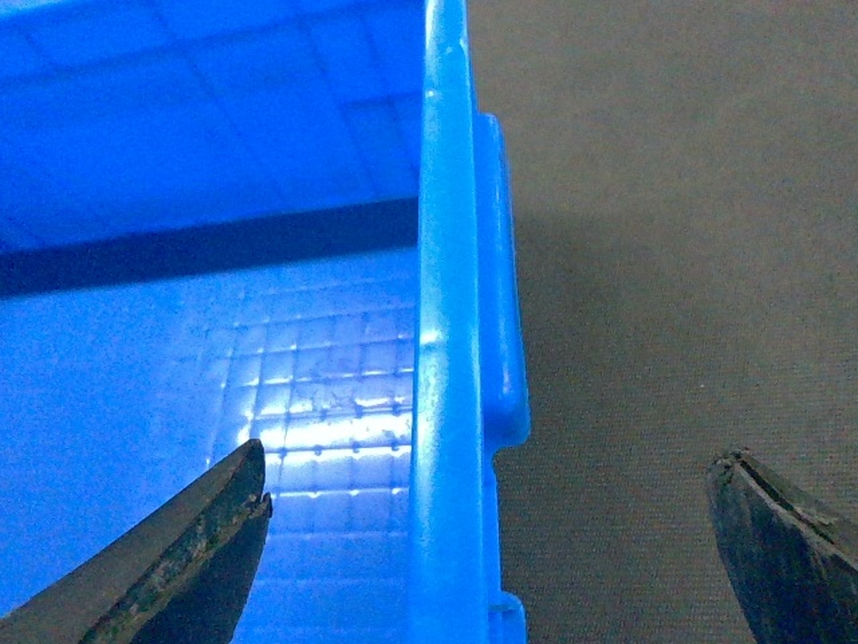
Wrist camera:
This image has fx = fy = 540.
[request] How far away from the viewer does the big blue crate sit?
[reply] 36.7 centimetres
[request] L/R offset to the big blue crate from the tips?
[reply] Left by 13.7 centimetres
